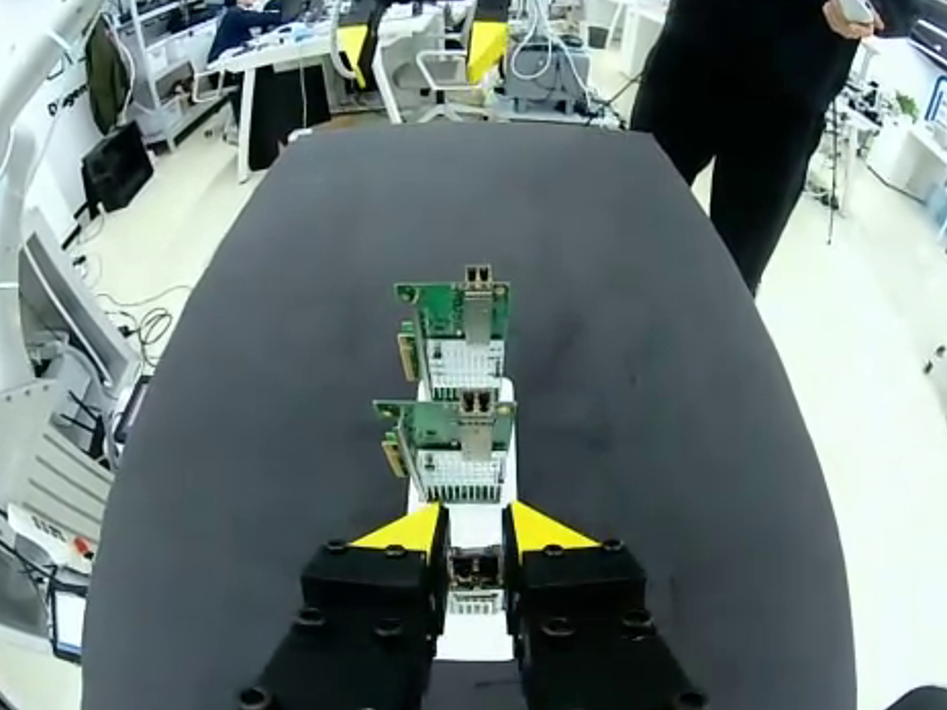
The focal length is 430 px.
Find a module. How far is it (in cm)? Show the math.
Location: (454, 339)
Edge pixels: (398, 334), (506, 330)
Size in pixels = sqrt((506 - 398)^2 + (334 - 330)^2) = 108 px
Physical size ≈ 6.6 cm
Distance = focal length * physical size / size in pixels = 430 * 6.6 / 108 = 26.3 cm
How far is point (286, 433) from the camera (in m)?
0.335
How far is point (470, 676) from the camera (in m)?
0.227
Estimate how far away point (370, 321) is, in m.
0.411
